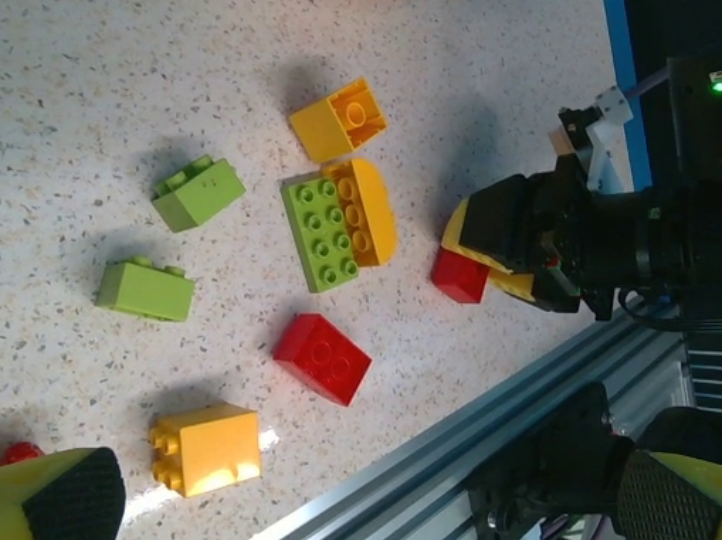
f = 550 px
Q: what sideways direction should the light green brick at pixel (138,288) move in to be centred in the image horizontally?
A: right
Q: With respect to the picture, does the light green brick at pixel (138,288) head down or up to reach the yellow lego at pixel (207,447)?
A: down
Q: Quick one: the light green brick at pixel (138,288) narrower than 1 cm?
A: no
